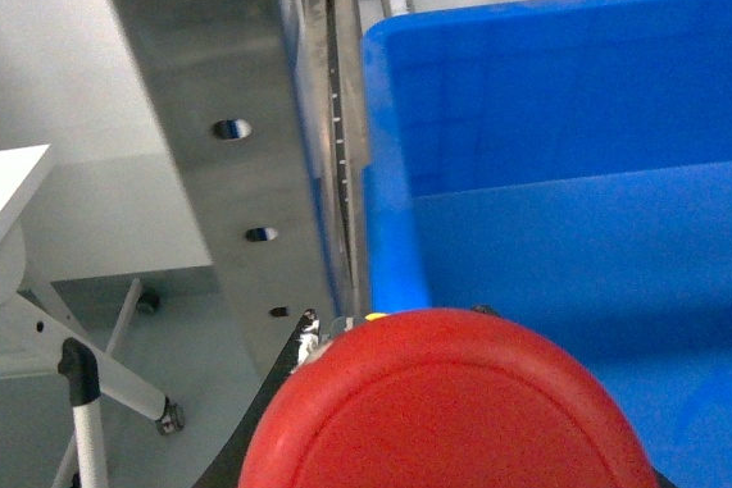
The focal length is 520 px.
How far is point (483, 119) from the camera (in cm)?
36.3
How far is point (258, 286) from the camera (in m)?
0.227
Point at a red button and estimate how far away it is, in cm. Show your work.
Position in the image: (436, 416)
Edges: (267, 407), (618, 407)
Span in pixels = 618 - 267 = 351 px
Physical span ≈ 4.8 cm
Distance from the camera = focal length * physical span / span in pixels = 520 * 4.8 / 351 = 7.1 cm
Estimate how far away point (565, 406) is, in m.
0.067
